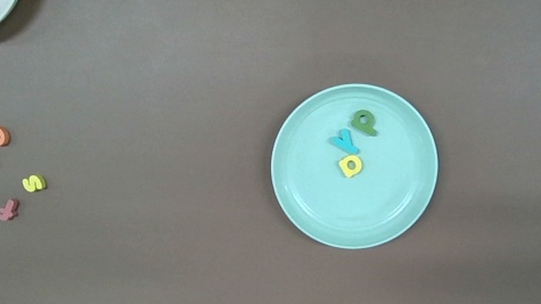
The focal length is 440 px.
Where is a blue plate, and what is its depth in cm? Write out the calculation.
Pixel: (352, 199)
Endpoints: (295, 225), (413, 107)
Apparent size = sqrt((413 - 295)**2 + (225 - 107)**2) = 167 px
Actual size ~ 20.0 cm
Depth = focal length * actual size / apparent size = 440 * 20.0 / 167 = 52.7 cm
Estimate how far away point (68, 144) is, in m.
0.560
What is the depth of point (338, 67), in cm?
52.4
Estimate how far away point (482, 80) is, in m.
0.520
